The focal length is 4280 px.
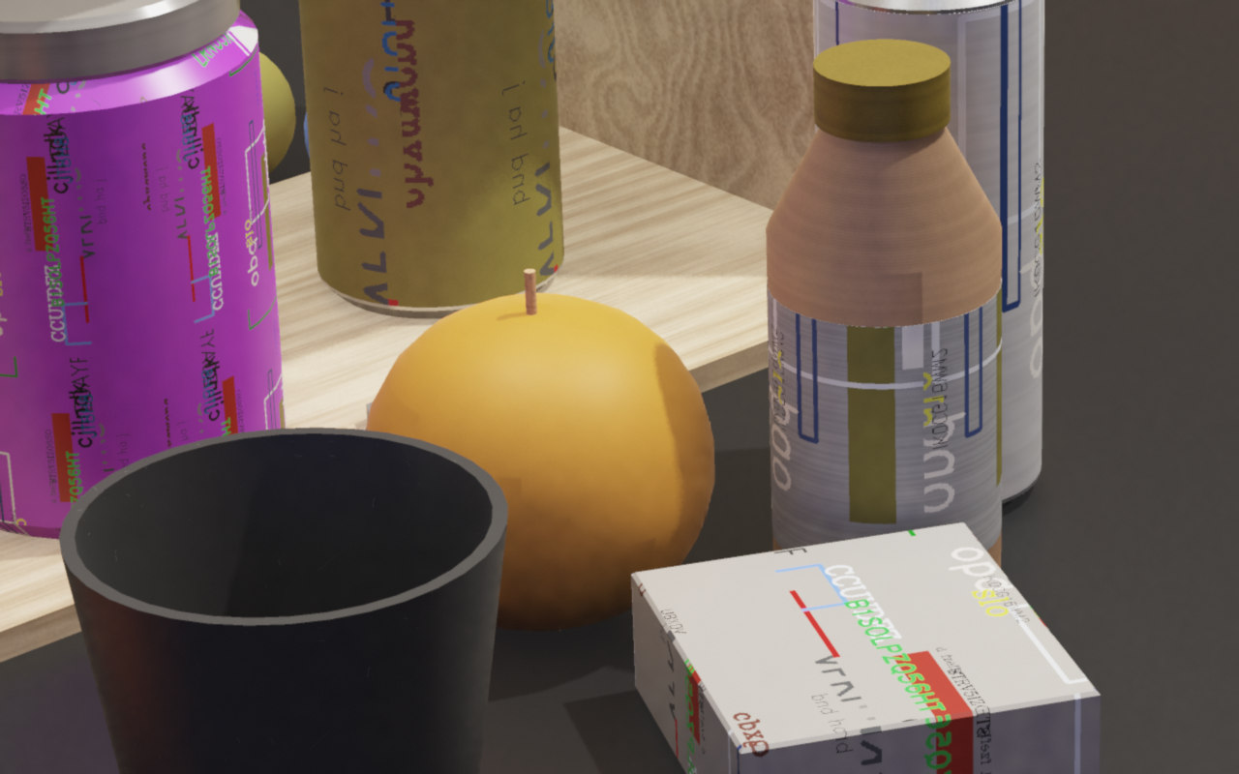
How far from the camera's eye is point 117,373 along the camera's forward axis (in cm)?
98.5

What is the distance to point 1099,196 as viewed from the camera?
120.1 centimetres

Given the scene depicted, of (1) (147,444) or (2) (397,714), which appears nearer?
(2) (397,714)

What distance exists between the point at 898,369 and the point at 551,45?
0.209m

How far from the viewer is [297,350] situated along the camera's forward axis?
1.104 m

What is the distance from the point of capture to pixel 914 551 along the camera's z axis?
938mm

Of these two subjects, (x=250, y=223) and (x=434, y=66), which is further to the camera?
(x=434, y=66)

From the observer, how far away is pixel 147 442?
0.994 metres

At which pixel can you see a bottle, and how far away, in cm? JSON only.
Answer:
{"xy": [884, 313], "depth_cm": 93.2}

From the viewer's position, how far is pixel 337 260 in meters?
1.122

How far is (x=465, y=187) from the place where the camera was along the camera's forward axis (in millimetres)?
1102

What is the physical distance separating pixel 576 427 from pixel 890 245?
0.079 metres

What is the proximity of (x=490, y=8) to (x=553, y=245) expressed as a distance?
2.94 inches

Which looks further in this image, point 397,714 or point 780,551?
point 780,551

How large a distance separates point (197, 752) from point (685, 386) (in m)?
0.190

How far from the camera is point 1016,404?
1.008 meters

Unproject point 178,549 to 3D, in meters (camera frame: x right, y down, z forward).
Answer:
(-0.088, 0.033, 0.859)

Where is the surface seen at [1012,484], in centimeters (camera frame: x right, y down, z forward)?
(9.3, 2.3, 101.6)
